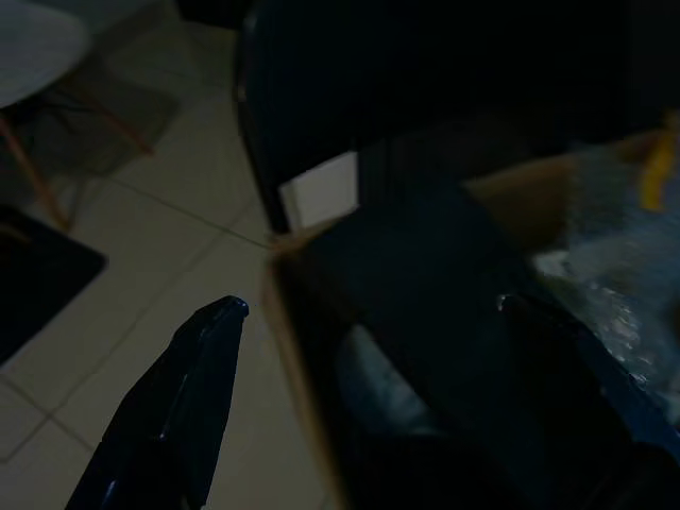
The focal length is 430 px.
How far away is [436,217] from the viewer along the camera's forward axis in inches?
12.61

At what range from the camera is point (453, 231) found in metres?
0.317

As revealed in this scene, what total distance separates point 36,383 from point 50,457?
0.552 ft

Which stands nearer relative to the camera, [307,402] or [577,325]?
[577,325]

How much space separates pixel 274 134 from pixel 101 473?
372 millimetres

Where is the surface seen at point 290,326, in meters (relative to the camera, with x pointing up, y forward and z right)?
(-0.052, 0.309, -0.038)

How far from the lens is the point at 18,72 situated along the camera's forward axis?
91.3 centimetres

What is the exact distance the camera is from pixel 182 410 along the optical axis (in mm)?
71

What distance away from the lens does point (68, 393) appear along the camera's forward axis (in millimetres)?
900

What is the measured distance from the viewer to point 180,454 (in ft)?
0.231

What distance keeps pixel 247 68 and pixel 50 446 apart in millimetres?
867

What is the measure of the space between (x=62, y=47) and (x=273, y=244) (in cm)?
99.2

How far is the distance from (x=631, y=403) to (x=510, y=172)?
0.318 metres

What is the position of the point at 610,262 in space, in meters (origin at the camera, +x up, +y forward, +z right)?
(-0.008, 0.329, 0.202)

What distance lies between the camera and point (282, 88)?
390 millimetres

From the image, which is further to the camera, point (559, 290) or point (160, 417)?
point (559, 290)

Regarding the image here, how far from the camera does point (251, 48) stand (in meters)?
0.369

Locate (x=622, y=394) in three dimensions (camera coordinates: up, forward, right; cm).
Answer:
(-2.3, 6.9, 4.5)

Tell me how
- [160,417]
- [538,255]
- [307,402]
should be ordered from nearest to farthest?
[160,417]
[307,402]
[538,255]

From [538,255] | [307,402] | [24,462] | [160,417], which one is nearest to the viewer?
[160,417]

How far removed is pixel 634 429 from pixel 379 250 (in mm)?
246

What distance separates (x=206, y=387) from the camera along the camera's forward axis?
8.2cm

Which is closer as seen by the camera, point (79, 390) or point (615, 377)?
point (615, 377)
